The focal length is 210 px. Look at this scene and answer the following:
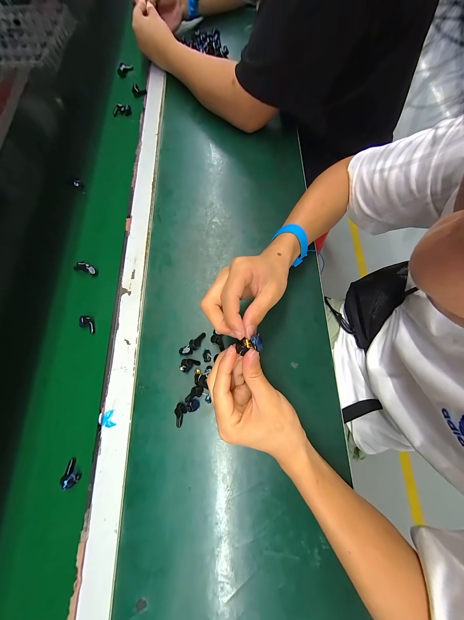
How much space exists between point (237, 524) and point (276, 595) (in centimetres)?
8.1

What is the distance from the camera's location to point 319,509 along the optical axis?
210mm

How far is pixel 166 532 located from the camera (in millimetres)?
258

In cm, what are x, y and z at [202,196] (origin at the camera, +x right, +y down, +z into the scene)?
(-5.7, -22.1, 40.0)

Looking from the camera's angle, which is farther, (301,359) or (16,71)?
(16,71)

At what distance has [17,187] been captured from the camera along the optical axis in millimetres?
856

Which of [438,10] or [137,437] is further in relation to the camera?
[438,10]

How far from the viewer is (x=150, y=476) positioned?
27.2cm

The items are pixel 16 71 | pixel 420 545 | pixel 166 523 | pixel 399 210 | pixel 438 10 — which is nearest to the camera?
pixel 420 545

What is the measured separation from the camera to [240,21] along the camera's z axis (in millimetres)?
560

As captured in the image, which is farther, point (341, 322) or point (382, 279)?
point (341, 322)

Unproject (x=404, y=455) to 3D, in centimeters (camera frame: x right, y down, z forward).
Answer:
(33.2, 28.0, 39.5)

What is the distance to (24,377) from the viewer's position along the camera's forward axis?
1094 mm

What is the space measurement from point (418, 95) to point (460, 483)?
724mm

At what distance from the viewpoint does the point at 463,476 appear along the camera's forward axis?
0.207m

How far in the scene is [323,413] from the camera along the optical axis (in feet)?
0.944

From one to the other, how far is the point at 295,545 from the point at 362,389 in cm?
27.5

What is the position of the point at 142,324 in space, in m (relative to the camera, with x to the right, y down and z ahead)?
(-0.143, 0.023, 0.329)

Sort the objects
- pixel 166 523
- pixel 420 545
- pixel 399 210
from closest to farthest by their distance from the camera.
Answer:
pixel 420 545 < pixel 166 523 < pixel 399 210

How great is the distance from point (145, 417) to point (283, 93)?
62.2cm

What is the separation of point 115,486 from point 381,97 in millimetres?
922

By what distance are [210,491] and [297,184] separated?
1.687 ft

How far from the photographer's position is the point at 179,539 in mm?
255
